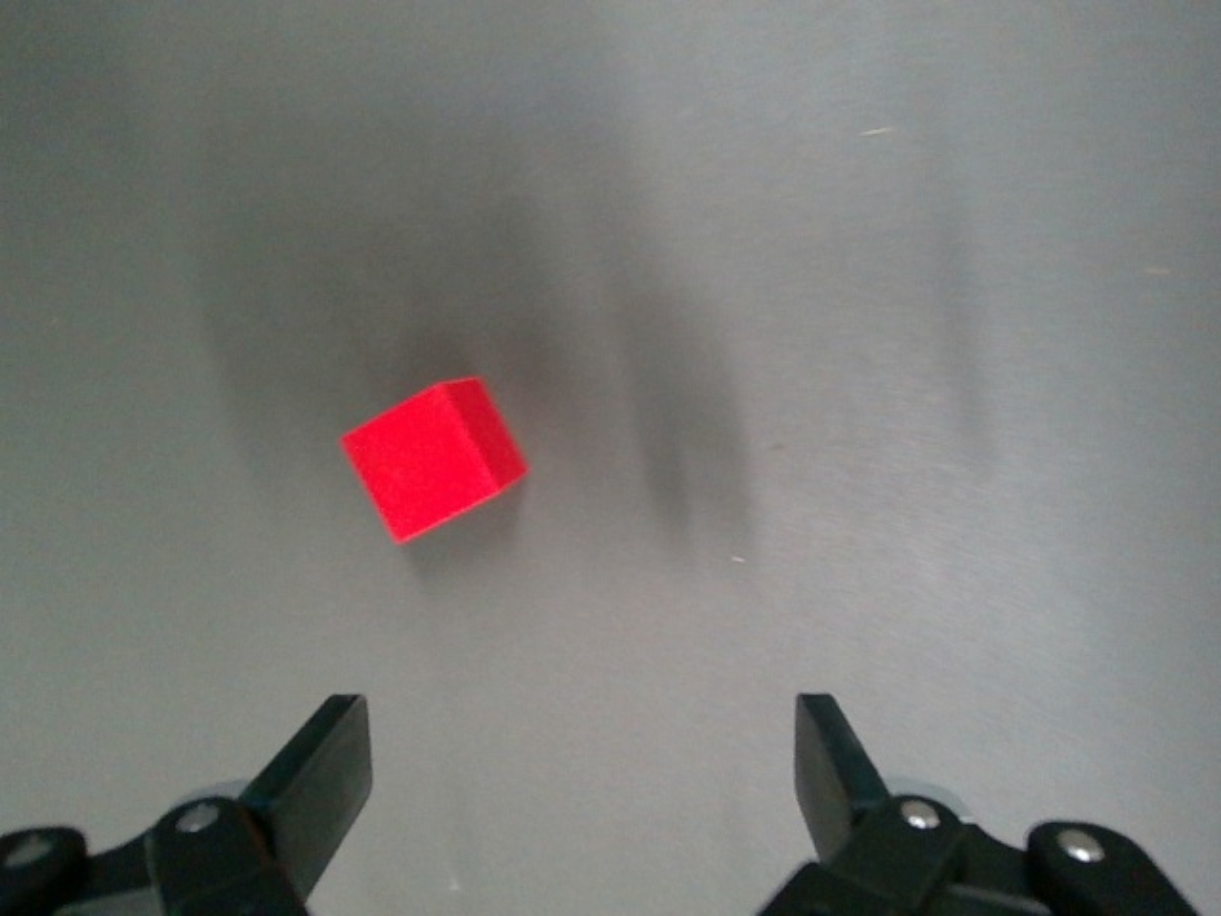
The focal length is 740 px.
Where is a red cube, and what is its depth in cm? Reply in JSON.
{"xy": [434, 460], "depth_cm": 20.6}
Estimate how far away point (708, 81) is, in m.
0.223
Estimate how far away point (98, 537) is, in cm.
26.5
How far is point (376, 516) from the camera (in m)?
0.253
